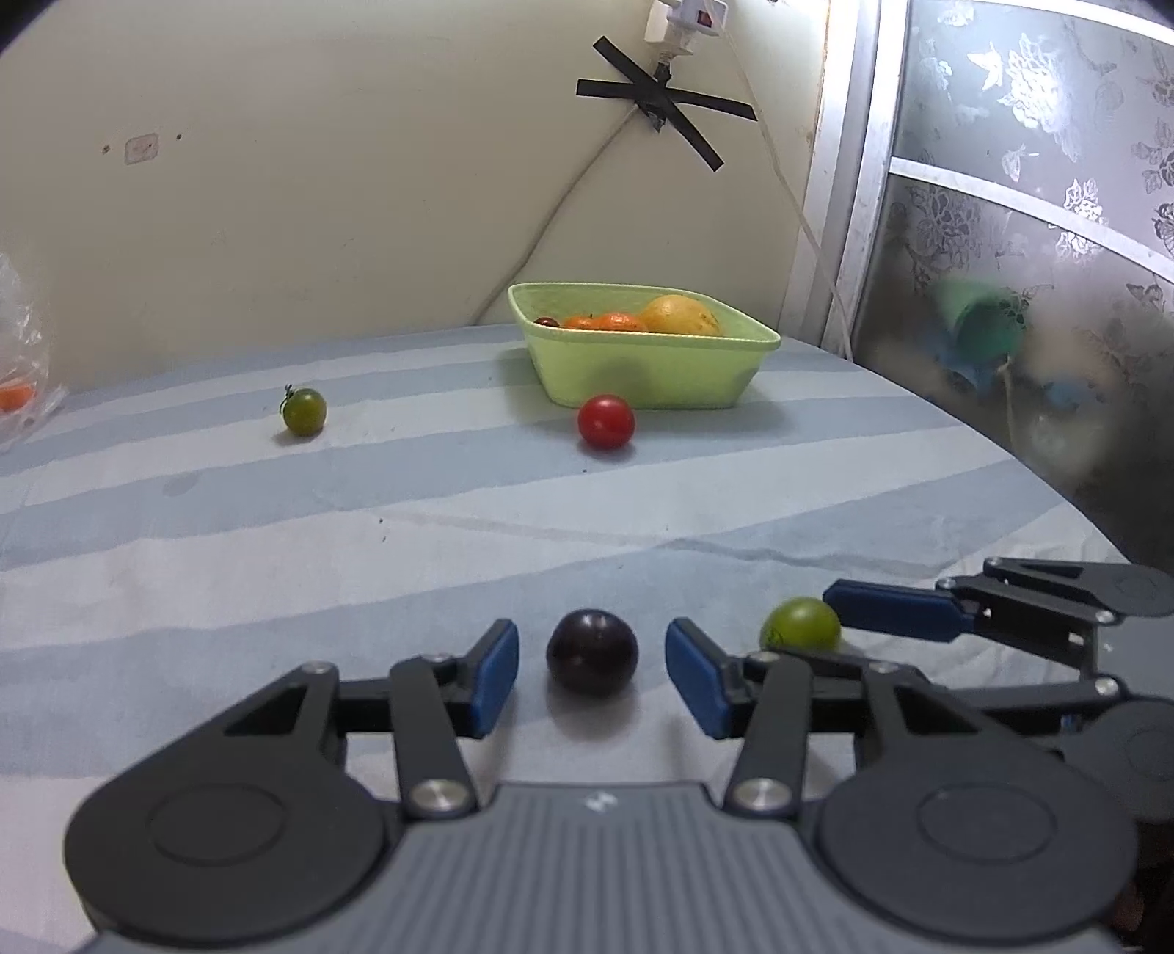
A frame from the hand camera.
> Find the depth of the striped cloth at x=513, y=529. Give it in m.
0.229 metres
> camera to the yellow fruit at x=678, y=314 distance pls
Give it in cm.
34.6 centimetres
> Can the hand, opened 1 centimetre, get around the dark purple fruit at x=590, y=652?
no
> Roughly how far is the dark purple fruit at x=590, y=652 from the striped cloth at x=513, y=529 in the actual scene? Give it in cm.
8.9 centimetres
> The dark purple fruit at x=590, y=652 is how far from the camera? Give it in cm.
15.2 centimetres
